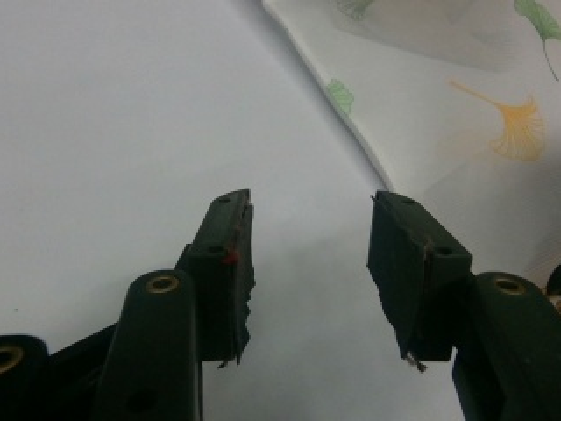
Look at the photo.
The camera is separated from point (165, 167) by 19cm.
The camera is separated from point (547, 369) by 5cm.
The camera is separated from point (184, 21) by 26cm.
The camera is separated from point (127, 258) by 16cm.
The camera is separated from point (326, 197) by 19cm.
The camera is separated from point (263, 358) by 14cm.
